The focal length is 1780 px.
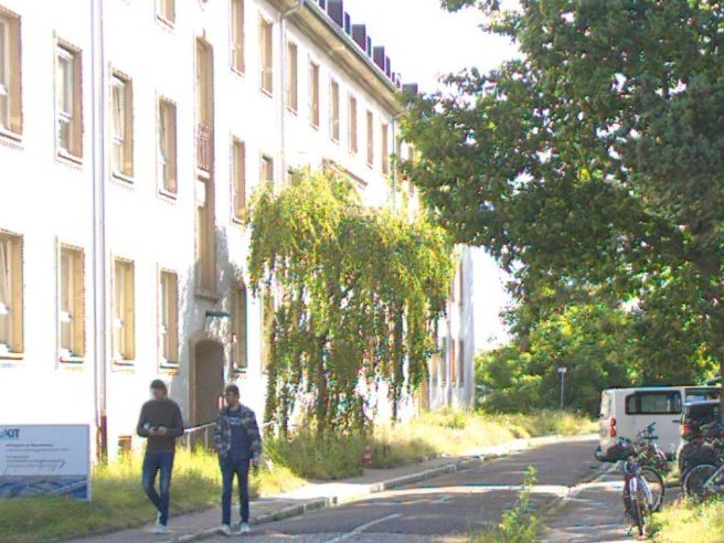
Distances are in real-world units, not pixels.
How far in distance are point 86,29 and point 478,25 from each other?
7.73 meters

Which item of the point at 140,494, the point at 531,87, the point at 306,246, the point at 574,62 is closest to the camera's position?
the point at 140,494

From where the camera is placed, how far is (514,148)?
33.4 meters

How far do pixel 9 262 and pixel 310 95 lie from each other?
24.4 meters

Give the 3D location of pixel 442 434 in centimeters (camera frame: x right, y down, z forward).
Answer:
(274, 530, 6093)

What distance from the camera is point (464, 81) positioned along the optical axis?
32846mm

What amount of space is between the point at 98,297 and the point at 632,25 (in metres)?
11.3

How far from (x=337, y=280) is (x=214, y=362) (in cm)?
348

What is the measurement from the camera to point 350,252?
1687 inches

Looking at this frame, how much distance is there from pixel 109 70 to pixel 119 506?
1280cm

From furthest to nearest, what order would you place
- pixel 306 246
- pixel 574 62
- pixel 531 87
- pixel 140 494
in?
pixel 306 246
pixel 531 87
pixel 574 62
pixel 140 494

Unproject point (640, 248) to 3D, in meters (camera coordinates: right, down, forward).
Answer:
(5.03, -0.40, 32.07)

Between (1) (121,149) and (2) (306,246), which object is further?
(2) (306,246)

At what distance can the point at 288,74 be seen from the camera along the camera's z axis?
5098 cm

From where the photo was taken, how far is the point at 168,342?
3894 cm

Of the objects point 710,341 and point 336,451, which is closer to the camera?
point 710,341

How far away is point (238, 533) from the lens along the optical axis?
22338 millimetres

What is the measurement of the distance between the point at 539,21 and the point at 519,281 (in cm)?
443

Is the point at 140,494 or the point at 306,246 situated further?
the point at 306,246

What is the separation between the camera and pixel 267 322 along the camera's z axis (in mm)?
47737

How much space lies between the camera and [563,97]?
30.2m

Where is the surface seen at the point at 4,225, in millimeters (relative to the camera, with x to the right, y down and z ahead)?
(-5774, -688, 29602)

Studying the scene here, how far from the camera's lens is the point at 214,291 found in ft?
138
